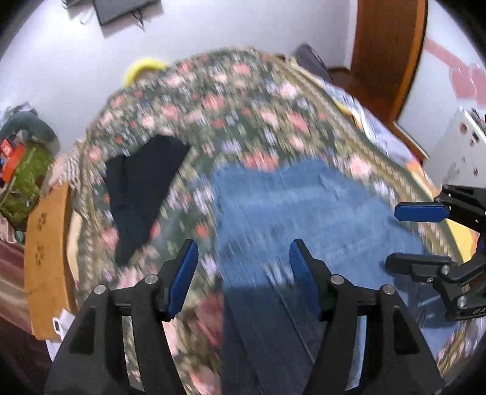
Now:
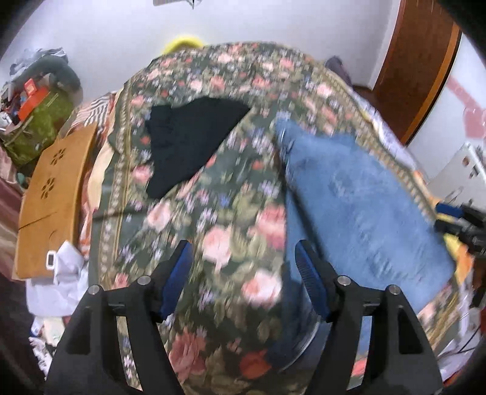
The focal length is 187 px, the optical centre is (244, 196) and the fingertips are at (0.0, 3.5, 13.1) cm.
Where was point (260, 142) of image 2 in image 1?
[203, 195]
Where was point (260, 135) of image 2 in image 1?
[201, 186]
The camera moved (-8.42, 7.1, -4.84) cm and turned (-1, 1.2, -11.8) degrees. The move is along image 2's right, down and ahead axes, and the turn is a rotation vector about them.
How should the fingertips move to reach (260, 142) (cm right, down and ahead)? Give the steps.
Same point in image 1: (203, 195)
Lens distortion: small
Corrected for the turn = (203, 195) rotated by (1, -1.2, 11.8) degrees = (200, 183)
Shift in x = 200 − 260 = -60 px
Pixels from centre = 200 − 244 = -44 px
Depth = (focal length × move right − pixels from centre × move ahead) / shift = (187 × (-8.42) − (-44) × (-4.84)) / (-60) = (-1574.54 − 212.96) / (-60) = -1787.5 / (-60) = 29.8 cm
Right of the camera ≈ 2.7 cm
Down from the camera ≈ -8.8 cm
From the fingertips = (right, down, depth) − fingertips = (2.7, -8.8, 29.8) − (0.0, 3.5, 13.1) = (2.7, -12.3, 16.7) cm
Between the fingers? no
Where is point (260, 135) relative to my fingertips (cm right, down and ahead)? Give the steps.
Same point in image 1: (201, 186)
Lens distortion: small
Corrected for the turn = (201, 186) rotated by (1, -1.2, 11.8) degrees = (200, 174)
Shift in x = 200 − 260 = -60 px
Pixels from centre = 200 − 244 = -44 px
Depth = (focal length × move right − pixels from centre × move ahead) / shift = (187 × (-8.42) − (-44) × (-4.84)) / (-60) = (-1574.54 − 212.96) / (-60) = -1787.5 / (-60) = 29.8 cm
Right of the camera ≈ 2.7 cm
Down from the camera ≈ -10.1 cm
From the fingertips = (right, down, depth) − fingertips = (2.7, -10.1, 29.8) − (0.0, 3.5, 13.1) = (2.7, -13.6, 16.7) cm
Between the fingers? no
